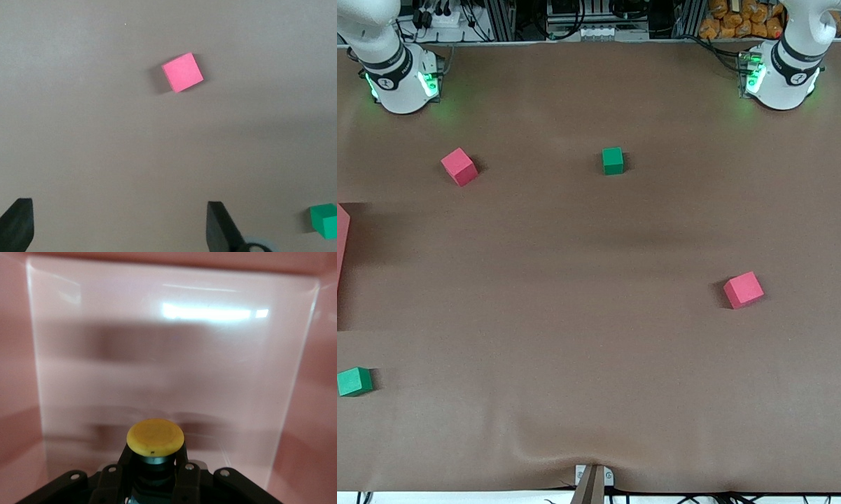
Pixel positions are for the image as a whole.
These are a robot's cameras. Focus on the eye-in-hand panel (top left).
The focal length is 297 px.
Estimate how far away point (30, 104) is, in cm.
64.4
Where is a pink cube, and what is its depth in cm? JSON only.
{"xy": [182, 71], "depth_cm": 56.6}
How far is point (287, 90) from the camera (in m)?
0.623
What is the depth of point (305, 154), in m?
0.642
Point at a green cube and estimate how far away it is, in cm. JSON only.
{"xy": [329, 220], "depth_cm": 61.1}
